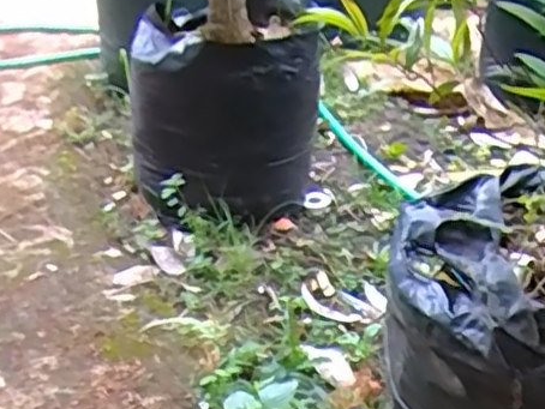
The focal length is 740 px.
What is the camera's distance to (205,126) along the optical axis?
1.186 meters

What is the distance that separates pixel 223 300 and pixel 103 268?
0.203 metres

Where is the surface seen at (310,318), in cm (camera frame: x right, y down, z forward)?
(5.1, 15.5, 100.8)

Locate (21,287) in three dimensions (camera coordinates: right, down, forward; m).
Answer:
(-0.369, 0.121, 1.074)

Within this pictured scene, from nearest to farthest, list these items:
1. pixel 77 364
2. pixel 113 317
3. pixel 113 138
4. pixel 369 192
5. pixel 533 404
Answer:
pixel 533 404 < pixel 77 364 < pixel 113 317 < pixel 369 192 < pixel 113 138

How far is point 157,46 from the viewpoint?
1.305 meters

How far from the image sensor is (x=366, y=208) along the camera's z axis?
137.0cm

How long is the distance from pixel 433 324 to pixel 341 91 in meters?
1.304

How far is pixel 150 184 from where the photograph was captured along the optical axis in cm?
127.4

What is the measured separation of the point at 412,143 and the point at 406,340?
0.954 metres

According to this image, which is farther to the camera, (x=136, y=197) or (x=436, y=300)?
(x=136, y=197)

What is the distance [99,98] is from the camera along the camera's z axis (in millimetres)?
1861

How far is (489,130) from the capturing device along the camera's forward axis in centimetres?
168.7

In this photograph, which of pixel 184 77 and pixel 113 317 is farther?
pixel 184 77

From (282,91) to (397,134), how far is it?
0.520 meters

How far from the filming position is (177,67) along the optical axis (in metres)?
1.201

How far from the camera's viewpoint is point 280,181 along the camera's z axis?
1.304 m

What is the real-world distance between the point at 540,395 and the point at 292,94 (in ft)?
2.360

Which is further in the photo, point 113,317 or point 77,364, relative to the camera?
point 113,317

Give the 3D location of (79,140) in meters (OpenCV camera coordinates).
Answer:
(-0.424, -0.140, 1.624)

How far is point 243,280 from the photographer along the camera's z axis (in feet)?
3.659

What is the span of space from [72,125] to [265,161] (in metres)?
0.599

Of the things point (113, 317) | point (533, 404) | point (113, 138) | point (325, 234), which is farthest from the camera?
point (113, 138)
